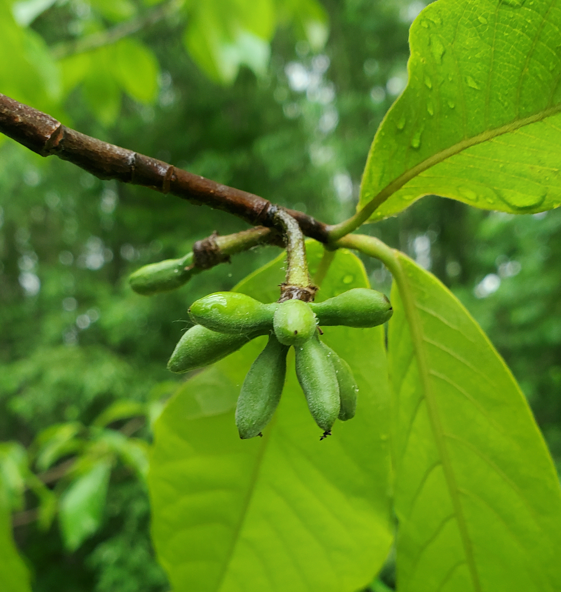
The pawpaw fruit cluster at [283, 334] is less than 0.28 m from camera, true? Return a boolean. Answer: true
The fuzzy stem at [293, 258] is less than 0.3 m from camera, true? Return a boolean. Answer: true
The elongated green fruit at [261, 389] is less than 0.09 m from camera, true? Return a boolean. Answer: false
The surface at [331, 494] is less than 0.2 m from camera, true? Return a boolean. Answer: false
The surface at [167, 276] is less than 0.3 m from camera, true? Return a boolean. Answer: true
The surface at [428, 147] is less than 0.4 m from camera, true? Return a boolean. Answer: true
